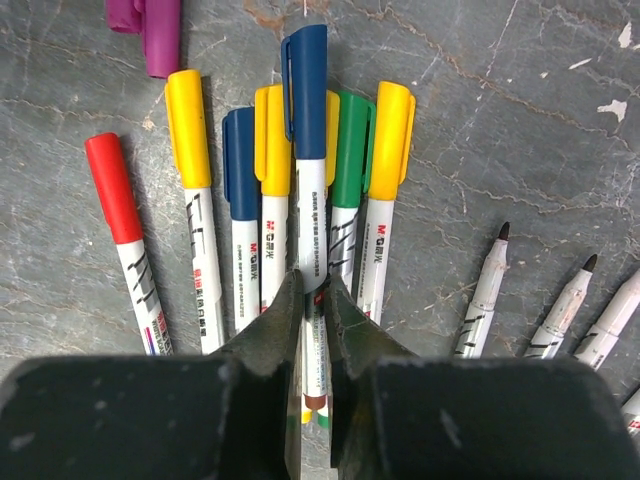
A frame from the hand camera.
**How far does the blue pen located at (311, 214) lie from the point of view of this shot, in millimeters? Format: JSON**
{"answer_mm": 133}

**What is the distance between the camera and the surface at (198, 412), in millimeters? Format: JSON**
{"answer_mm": 33}

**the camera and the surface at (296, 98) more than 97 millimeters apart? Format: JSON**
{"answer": true}

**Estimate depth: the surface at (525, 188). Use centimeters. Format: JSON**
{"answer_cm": 15.4}

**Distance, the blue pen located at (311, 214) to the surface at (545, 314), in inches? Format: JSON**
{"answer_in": 4.4}

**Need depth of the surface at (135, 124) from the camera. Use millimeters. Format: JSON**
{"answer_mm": 150}

